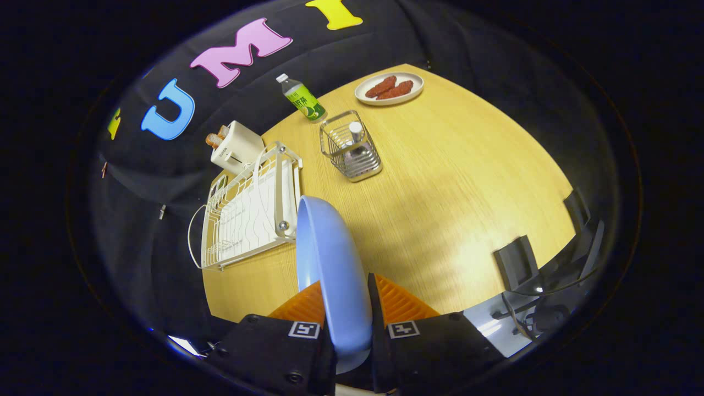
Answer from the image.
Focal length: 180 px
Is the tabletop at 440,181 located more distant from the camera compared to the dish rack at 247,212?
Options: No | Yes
No
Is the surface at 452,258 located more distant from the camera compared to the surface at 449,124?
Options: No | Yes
No
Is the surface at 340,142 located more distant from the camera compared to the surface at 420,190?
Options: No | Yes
Yes
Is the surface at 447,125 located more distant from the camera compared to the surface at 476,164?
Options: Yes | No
Yes
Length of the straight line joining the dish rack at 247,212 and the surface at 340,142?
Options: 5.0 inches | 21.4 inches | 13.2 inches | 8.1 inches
13.2 inches
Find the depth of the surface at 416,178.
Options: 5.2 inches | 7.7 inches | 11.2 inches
11.2 inches
